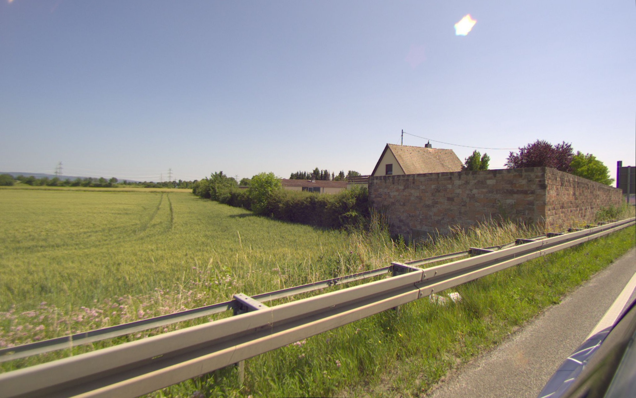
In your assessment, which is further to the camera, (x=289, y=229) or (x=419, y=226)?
(x=289, y=229)

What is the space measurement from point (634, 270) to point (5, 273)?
13424 mm

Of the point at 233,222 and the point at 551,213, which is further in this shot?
the point at 233,222

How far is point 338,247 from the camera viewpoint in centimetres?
1229

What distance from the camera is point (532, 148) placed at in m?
30.5

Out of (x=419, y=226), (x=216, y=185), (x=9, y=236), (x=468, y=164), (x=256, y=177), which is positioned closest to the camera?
(x=419, y=226)

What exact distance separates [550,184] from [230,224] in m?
18.6

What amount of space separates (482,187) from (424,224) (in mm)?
3202

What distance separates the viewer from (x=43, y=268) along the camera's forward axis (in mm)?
8128

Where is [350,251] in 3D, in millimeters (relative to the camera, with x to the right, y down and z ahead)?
(1322, 1914, 11673)

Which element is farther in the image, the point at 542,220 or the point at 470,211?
the point at 470,211

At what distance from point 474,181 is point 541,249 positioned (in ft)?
25.6

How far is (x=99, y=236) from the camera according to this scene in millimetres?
16888

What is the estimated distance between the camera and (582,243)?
838 centimetres

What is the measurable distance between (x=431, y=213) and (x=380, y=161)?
28.5 m

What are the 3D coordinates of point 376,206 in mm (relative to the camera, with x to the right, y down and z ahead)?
(3290, 545, 17236)

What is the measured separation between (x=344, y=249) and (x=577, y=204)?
9.22 metres

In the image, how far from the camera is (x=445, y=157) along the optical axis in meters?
41.6

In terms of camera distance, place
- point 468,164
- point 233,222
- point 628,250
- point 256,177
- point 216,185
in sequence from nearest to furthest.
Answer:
point 628,250 → point 233,222 → point 256,177 → point 468,164 → point 216,185

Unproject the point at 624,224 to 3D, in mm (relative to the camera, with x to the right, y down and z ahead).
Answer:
(11277, 1002, 11917)

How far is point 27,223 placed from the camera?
21.1 m

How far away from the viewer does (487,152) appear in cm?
4107

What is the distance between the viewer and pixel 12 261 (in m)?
9.69
